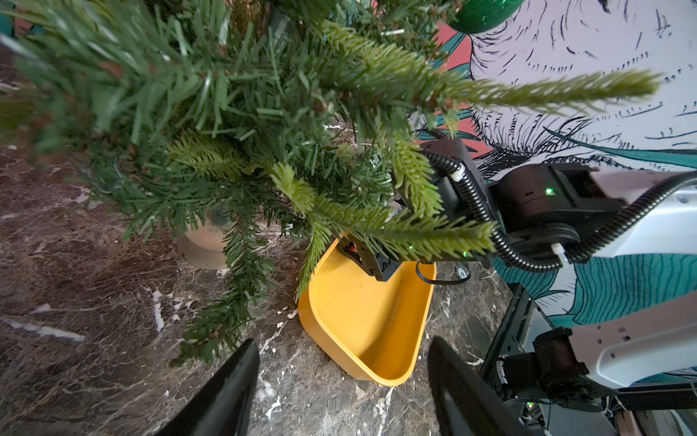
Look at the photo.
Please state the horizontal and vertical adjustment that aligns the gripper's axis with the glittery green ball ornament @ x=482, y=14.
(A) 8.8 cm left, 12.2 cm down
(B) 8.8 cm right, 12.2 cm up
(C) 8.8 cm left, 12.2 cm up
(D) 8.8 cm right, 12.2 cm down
B
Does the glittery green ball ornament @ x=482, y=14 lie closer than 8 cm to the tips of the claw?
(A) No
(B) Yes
A
